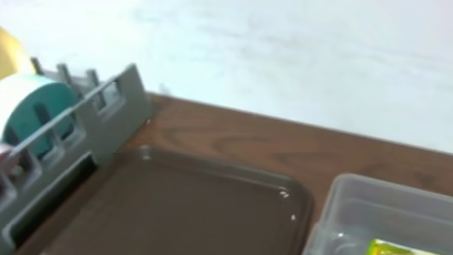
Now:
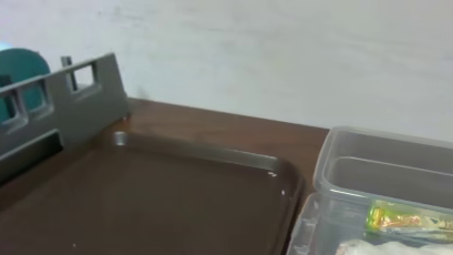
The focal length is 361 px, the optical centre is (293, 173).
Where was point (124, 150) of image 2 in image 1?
[150, 165]
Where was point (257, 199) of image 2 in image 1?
[269, 224]
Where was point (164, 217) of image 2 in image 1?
[188, 246]
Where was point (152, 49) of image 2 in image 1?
[171, 50]
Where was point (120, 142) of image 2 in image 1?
[146, 156]
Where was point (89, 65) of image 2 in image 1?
[113, 83]
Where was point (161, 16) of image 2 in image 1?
[178, 19]
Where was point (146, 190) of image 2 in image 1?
[172, 214]
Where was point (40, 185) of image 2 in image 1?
[81, 210]
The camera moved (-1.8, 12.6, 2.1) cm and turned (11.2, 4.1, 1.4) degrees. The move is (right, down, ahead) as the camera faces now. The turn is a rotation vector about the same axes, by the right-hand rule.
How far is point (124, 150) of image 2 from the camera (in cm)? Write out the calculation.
Match in image 1: (150, 165)
Lens distortion: small
Without the rotation = (150, 165) rotated by (-11.2, -4.1, -1.4) degrees = (117, 241)
Parallax in y = 241 − 150 = 91 px
Pixels from centre = 241 − 173 = 68 px
Depth = (focal length × move down − pixels from centre × move ahead) ÷ parallax = (361 × 12.6 − 68 × 2.1) ÷ 91 = (4548.6 − 142.8) ÷ 91 = 4405.8 ÷ 91 = 48.4 cm
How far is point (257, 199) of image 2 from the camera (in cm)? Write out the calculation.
Match in image 1: (269, 224)
Lens distortion: small
Without the rotation = (269, 224) rotated by (-11.2, -4.1, -1.4) degrees = (243, 301)
Parallax in y = 301 − 199 = 102 px
Pixels from centre = 301 − 173 = 128 px
Depth = (focal length × move down − pixels from centre × move ahead) ÷ parallax = (361 × 12.6 − 128 × 2.1) ÷ 102 = (4548.6 − 268.8) ÷ 102 = 4279.8 ÷ 102 = 42.0 cm
